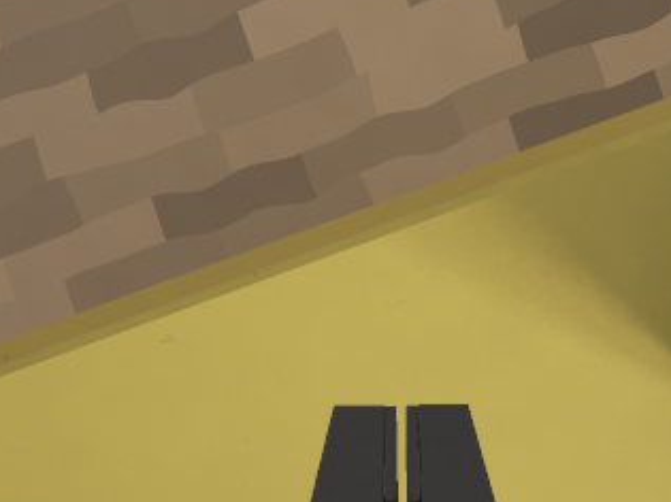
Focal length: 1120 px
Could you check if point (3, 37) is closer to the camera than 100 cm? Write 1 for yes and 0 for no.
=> 1
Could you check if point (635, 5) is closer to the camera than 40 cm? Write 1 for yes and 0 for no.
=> 0
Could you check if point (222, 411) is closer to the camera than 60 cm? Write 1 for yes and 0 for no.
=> 1
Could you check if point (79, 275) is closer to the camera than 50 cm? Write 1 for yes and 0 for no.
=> 0
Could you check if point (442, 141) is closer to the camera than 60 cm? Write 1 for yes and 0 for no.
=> 0
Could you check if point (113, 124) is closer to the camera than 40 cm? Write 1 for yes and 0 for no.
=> 0
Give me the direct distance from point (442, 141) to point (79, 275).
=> It's about 30.1 cm.
